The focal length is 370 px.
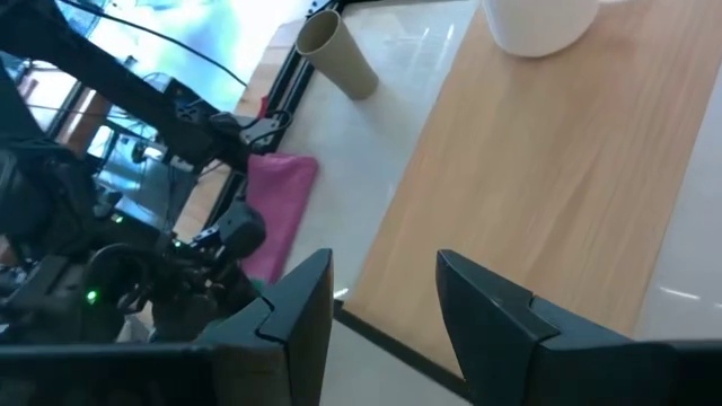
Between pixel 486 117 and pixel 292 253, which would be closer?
pixel 486 117

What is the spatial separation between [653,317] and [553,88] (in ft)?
0.754

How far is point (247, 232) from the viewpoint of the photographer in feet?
1.199

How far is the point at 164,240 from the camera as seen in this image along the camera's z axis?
1.158 ft

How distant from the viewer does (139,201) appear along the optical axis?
7.677ft

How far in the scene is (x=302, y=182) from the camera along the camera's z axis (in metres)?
0.593

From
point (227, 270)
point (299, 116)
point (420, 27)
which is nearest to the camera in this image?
point (227, 270)

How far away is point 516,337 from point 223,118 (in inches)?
23.80

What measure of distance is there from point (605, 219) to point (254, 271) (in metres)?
0.481

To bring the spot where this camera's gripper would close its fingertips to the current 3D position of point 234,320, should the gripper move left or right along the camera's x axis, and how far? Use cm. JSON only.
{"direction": "left", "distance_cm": 3.2}

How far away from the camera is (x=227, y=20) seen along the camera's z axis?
2.760 m

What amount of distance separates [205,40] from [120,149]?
1040 millimetres

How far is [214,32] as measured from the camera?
9.128 ft

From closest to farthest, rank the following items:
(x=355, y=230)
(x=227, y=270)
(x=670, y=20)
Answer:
1. (x=670, y=20)
2. (x=227, y=270)
3. (x=355, y=230)

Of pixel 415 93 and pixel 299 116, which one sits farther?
pixel 299 116

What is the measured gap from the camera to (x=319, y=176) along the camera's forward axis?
23.44 inches

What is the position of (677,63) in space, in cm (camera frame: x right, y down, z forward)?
(22.6, -9.9, 25.8)

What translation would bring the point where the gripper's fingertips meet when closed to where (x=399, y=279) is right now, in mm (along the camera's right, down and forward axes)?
(23, 45, 196)

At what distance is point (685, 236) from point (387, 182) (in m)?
0.330

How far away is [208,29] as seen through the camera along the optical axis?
2.852m

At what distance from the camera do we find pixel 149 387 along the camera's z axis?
0.114ft

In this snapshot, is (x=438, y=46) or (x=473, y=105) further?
(x=438, y=46)

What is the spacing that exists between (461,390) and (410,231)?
0.413 feet

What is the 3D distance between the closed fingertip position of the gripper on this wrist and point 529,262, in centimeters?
19.0

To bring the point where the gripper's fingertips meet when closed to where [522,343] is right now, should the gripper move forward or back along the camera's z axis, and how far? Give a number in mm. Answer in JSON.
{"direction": "back", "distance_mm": 45}

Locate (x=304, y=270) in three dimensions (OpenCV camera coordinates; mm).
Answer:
(-13, 16, 87)

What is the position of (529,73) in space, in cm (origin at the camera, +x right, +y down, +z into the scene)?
(14.5, -11.1, 31.2)
